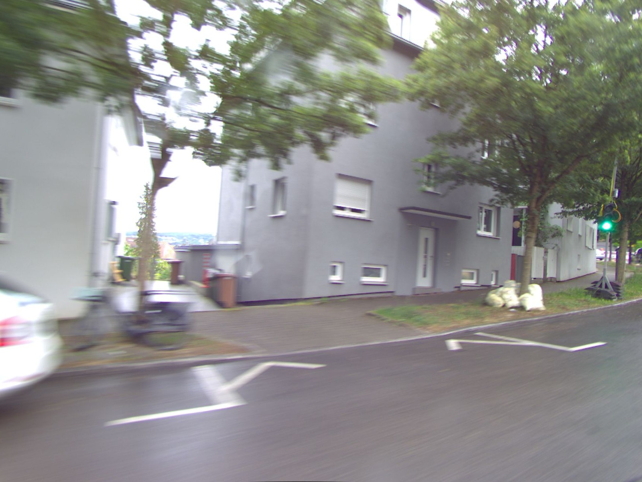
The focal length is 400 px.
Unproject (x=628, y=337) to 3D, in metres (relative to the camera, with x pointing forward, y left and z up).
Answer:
(7.57, -5.65, -1.71)

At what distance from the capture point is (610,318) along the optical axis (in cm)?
978

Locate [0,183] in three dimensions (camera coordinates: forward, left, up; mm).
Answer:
(10263, 8675, 1498)

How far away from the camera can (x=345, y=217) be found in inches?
480

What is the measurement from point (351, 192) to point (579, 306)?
281 inches

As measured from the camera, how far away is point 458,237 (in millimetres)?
15264

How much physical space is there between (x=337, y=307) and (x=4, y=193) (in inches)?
316

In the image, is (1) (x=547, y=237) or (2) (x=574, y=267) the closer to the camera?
(1) (x=547, y=237)

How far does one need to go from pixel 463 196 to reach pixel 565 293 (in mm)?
4627

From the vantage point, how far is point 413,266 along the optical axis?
13.8 meters

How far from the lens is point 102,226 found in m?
11.5

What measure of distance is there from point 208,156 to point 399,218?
654 cm

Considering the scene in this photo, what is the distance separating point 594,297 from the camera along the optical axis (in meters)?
12.8

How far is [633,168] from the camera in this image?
1628 cm

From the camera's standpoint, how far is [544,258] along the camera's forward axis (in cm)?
1964

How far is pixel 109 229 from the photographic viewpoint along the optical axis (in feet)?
43.0

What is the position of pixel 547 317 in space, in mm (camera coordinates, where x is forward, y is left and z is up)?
(10009, -5568, -1802)

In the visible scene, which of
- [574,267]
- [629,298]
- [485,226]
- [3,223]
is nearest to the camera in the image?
[3,223]

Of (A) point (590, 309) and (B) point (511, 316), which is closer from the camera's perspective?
(B) point (511, 316)

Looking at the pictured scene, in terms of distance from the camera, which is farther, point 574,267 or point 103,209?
point 574,267

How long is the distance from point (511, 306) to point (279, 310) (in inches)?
245

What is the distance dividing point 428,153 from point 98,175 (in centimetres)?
819

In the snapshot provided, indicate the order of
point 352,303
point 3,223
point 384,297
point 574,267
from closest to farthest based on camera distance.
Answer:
point 3,223 < point 352,303 < point 384,297 < point 574,267
